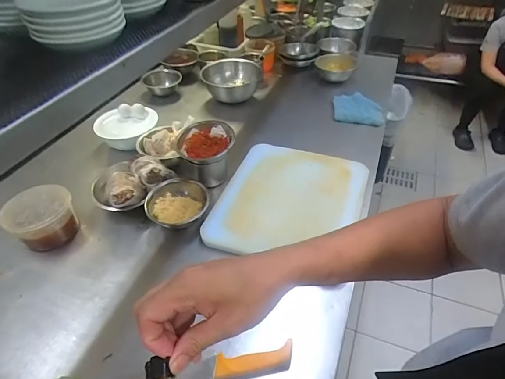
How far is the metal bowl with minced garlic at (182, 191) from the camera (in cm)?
82.6
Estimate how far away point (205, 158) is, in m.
0.858
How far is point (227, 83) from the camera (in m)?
1.223
